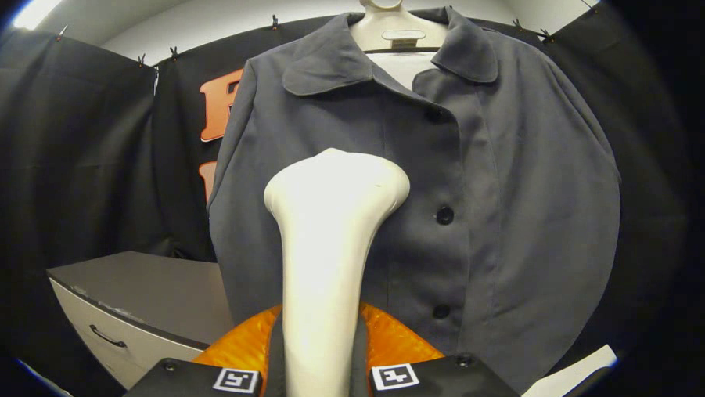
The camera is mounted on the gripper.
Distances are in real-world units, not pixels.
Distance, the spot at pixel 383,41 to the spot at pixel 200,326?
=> 44.6 centimetres
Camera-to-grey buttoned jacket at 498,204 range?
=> 19.8 centimetres
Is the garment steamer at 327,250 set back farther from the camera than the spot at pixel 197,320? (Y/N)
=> N
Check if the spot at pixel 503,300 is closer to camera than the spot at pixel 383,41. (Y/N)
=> Y
